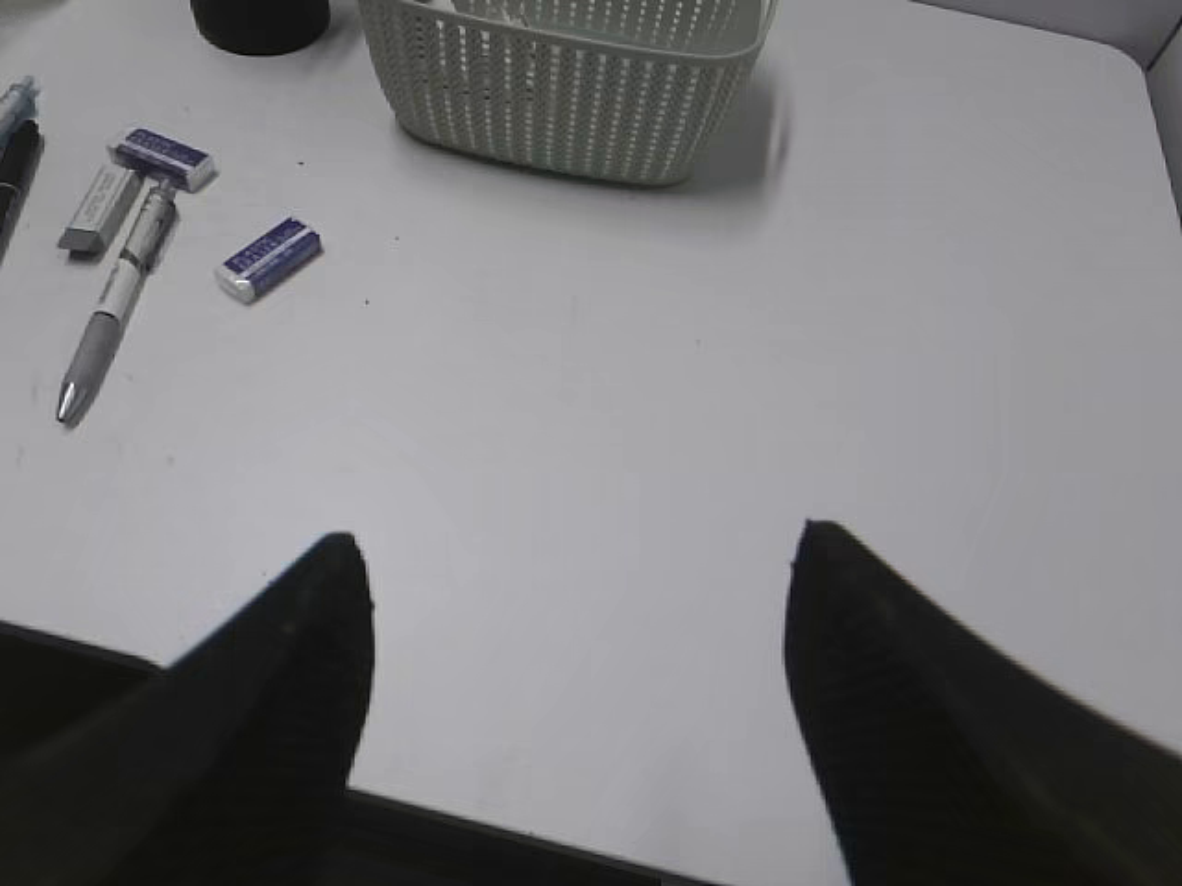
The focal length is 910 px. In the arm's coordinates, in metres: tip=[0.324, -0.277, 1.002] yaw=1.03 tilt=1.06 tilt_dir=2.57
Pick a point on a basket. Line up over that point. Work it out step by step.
Basket: at (575, 83)
Spot straight below the gripper: (539, 884)
Offset right in the image ≈ 0.008 m
Offset up in the image ≈ 0.332 m
Image right, in the arm's axes = (cos(yaw), sin(yaw)) = (cos(1.03), sin(1.03)) = (0.515, 0.857)
Image up, in the arm's axes = (-sin(yaw), cos(yaw)) = (-0.857, 0.515)
Move = offset right × image right + offset up × image up = 0.008 × (0.515, 0.857) + 0.332 × (-0.857, 0.515) = (-0.280, 0.178) m
New position = tip + move = (0.324, -0.277) + (-0.280, 0.178) = (0.044, -0.099) m
Length of the move = √((-0.280)² + 0.178²) = 0.332 m
Lined up before moving (within 0.02 m)? 0.332 ≥ 0.02, so no
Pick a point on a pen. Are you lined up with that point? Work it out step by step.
Pen: at (113, 314)
Spot straight below the gripper: (539, 884)
Offset right in the image ≈ -0.193 m
Offset up in the image ≈ 0.225 m
Image right, in the arm's axes = (cos(yaw), sin(yaw)) = (cos(1.03), sin(1.03)) = (0.515, 0.857)
Image up, in the arm's axes = (-sin(yaw), cos(yaw)) = (-0.857, 0.515)
Move = offset right × image right + offset up × image up = -0.193 × (0.515, 0.857) + 0.225 × (-0.857, 0.515) = (-0.292, -0.050) m
New position = tip + move = (0.324, -0.277) + (-0.292, -0.050) = (0.032, -0.327) m
Length of the move = √((-0.292)² + (-0.050)²) = 0.296 m
Lined up (within 0.02 m)? 0.296 ≥ 0.02, so no
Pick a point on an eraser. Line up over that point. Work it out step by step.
Eraser: at (270, 261)
Spot straight below the gripper: (539, 884)
Offset right in the image ≈ -0.131 m
Offset up in the image ≈ 0.259 m
Image right, in the arm's axes = (cos(yaw), sin(yaw)) = (cos(1.03), sin(1.03)) = (0.515, 0.857)
Image up, in the arm's axes = (-sin(yaw), cos(yaw)) = (-0.857, 0.515)
Move = offset right × image right + offset up × image up = -0.131 × (0.515, 0.857) + 0.259 × (-0.857, 0.515) = (-0.289, 0.021) m
New position = tip + move = (0.324, -0.277) + (-0.289, 0.021) = (0.035, -0.256) m
Length of the move = √((-0.289)² + 0.021²) = 0.290 m
Lined up before moving (within 0.02 m)? 0.290 ≥ 0.02, so no
